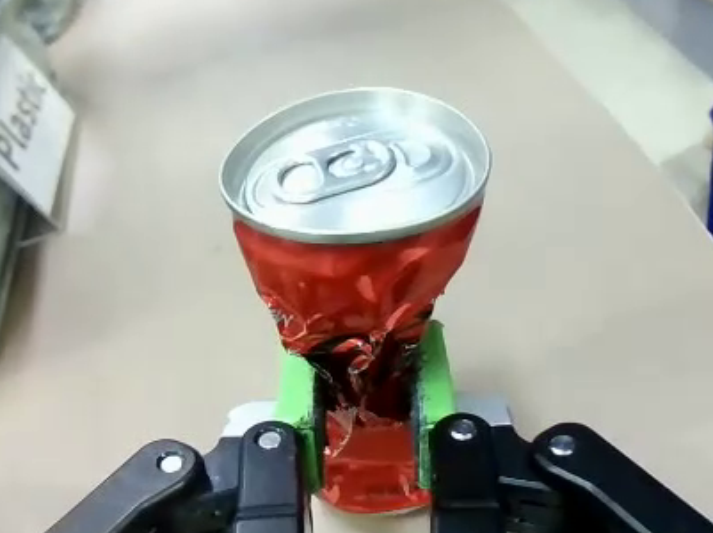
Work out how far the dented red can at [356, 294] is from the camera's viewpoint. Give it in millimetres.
Roughly 119 millimetres.
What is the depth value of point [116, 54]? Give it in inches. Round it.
The depth is 18 inches.
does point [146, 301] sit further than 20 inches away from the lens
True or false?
false
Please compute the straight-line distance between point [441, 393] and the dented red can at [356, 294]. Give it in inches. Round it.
My estimate is 1 inch.
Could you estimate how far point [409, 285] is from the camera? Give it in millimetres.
Somewhere near 120 millimetres.
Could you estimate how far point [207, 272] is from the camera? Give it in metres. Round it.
About 0.28 metres from the camera.
